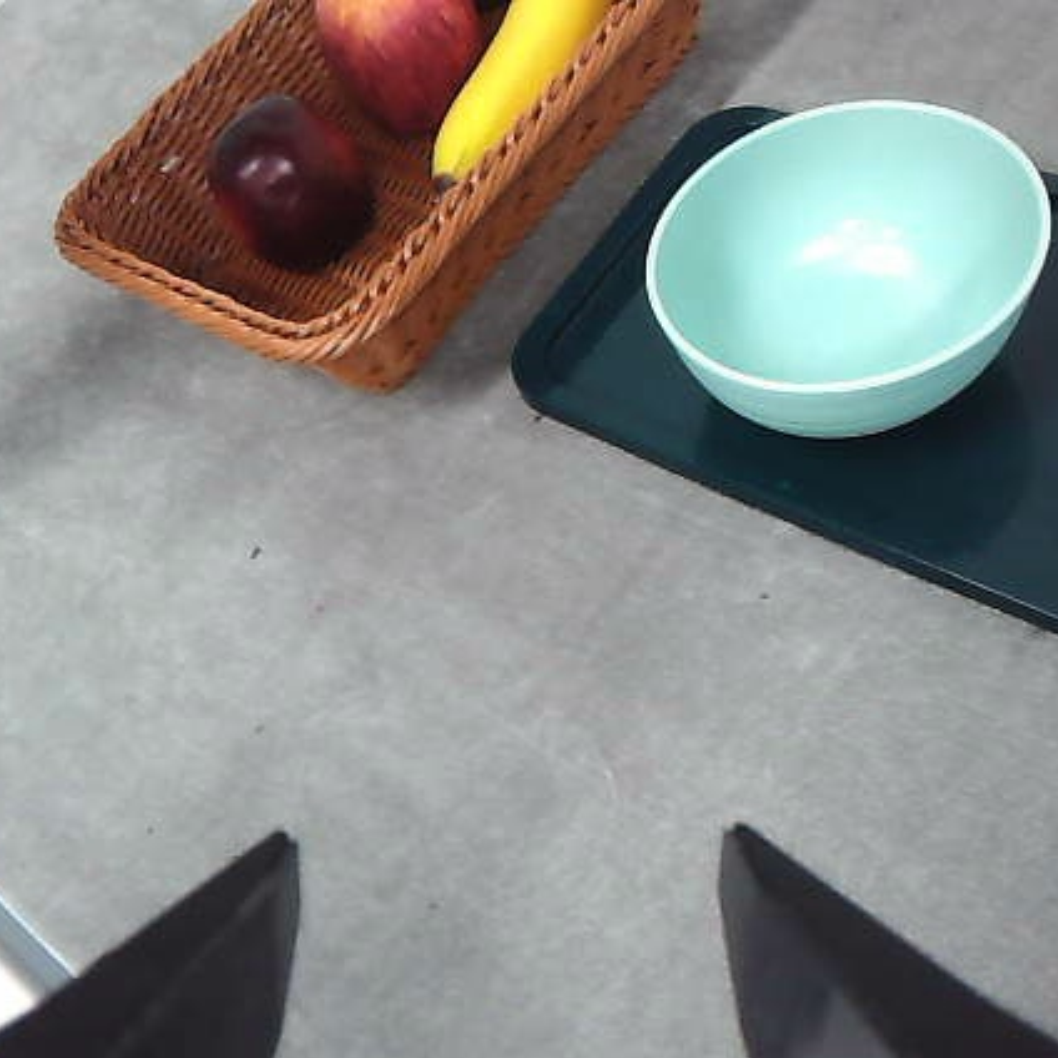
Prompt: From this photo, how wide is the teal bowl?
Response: Close to 0.12 m.

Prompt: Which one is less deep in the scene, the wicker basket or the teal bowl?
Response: The teal bowl.

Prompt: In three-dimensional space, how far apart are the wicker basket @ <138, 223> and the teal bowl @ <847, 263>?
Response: Around 0.31 m.

